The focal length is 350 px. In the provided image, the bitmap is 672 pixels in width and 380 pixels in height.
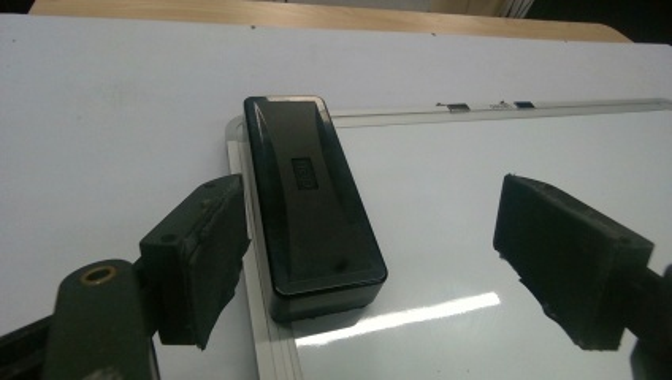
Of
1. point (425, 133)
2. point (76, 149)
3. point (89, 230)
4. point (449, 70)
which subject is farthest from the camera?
point (449, 70)

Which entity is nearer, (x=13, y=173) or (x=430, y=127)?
(x=13, y=173)

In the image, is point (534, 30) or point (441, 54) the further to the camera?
point (534, 30)

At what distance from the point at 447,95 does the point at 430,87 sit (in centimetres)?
1.8

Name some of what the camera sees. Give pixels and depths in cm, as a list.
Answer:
- black whiteboard eraser (309, 197): 16.6 cm

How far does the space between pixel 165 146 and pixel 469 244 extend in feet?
0.650

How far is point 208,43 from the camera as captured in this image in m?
0.300

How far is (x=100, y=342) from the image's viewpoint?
4.9 cm

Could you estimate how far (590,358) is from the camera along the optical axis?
6.87 inches

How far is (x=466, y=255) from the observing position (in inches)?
7.94

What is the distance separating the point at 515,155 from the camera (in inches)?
10.53

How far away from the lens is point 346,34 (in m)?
0.357

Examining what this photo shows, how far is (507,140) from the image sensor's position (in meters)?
0.277

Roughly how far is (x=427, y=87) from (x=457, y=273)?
0.189 meters

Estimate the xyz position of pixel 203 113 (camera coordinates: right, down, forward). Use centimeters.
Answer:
(-9.4, -5.5, 24.3)

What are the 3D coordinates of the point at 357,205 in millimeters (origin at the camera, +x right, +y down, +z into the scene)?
(10, 7, 168)

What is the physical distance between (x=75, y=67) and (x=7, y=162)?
97 millimetres

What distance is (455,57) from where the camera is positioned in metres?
0.366
